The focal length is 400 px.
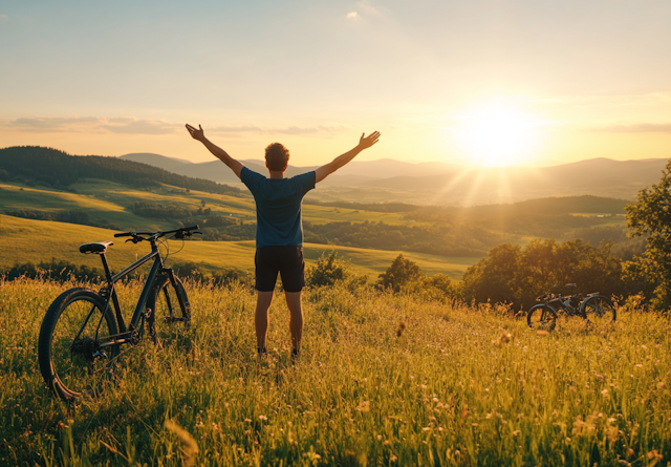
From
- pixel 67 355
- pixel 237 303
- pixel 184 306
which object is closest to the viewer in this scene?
pixel 67 355

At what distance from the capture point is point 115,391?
3568 millimetres

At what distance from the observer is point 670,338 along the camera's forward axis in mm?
6172

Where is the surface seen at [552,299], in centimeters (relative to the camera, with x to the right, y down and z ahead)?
(548, 167, 1005)

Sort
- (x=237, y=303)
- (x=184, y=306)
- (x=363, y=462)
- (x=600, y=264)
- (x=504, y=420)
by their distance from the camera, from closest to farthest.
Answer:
1. (x=363, y=462)
2. (x=504, y=420)
3. (x=184, y=306)
4. (x=237, y=303)
5. (x=600, y=264)

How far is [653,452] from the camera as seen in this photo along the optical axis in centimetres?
220

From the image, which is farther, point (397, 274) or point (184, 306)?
point (397, 274)

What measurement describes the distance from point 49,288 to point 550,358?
9.07m

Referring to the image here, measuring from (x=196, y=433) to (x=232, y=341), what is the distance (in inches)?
99.4

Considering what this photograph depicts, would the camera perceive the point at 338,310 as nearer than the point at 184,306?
No

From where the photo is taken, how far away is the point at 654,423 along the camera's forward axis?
2848mm

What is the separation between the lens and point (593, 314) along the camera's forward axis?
372 inches

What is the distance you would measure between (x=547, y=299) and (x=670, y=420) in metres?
7.77

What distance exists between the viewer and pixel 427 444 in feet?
8.45

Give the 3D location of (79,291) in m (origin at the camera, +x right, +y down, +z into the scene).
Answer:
(-2.62, 0.59, 4.05)

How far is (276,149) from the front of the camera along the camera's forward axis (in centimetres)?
505

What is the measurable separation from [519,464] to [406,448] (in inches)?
26.3

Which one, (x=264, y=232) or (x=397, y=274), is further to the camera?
(x=397, y=274)

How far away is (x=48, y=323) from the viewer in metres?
3.64

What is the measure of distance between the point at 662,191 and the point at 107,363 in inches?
1328

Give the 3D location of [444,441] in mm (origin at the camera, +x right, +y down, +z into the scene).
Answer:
(723, 1383, 2645)

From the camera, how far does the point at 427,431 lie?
2750 millimetres

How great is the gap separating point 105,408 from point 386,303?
7097mm
